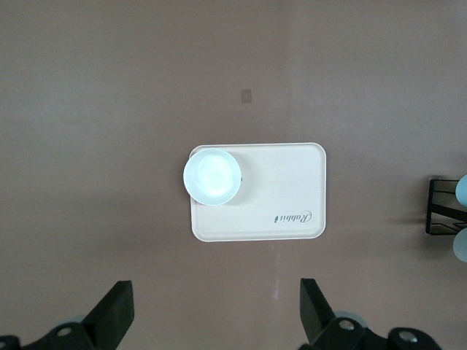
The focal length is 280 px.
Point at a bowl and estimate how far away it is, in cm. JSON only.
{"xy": [211, 173], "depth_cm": 61.9}
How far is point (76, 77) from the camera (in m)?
0.61
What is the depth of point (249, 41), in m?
0.61
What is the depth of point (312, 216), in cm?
65.0
